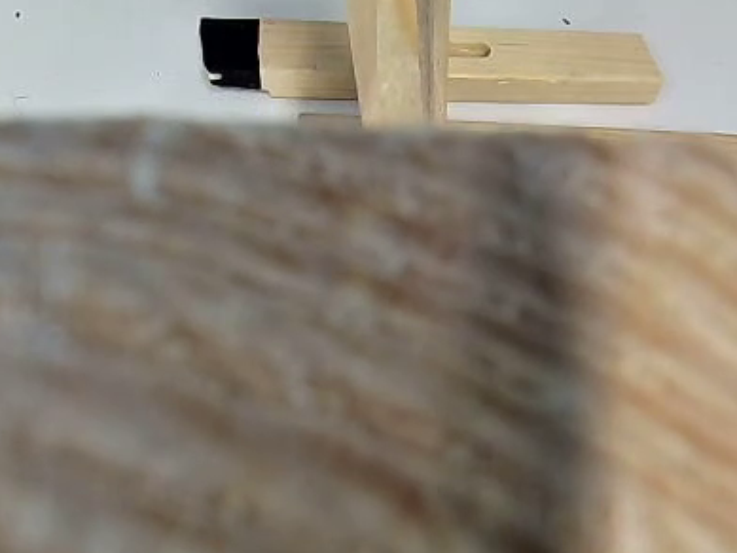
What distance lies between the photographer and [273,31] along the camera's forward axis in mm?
289

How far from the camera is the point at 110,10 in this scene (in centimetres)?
30.7

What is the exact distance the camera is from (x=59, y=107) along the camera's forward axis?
288mm

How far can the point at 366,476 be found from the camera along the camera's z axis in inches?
3.60

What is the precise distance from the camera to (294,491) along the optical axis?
0.273ft

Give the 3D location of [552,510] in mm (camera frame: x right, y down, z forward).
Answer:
(30, 38, 92)

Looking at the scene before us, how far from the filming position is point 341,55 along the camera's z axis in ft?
0.944

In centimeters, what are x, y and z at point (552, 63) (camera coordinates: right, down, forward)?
(9.4, -11.0, 28.7)

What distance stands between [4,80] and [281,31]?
13.3 cm

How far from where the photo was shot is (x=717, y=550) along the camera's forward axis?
98 millimetres

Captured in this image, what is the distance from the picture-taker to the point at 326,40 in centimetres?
28.9

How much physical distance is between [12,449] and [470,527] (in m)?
0.069

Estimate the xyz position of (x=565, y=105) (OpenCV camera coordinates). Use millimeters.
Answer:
(106, -92, 300)

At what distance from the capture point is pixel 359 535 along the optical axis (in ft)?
0.259
